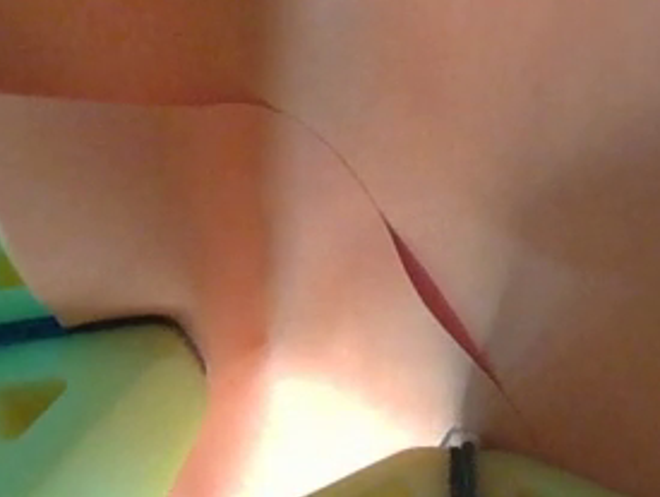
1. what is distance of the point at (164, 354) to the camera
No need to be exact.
0.09 meters
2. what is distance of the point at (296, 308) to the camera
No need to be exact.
0.10 meters
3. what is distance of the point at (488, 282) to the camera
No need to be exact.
0.08 meters
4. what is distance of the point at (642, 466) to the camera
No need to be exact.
0.08 meters
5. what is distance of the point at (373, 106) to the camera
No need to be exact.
0.08 meters
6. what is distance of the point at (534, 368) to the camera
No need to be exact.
0.08 meters
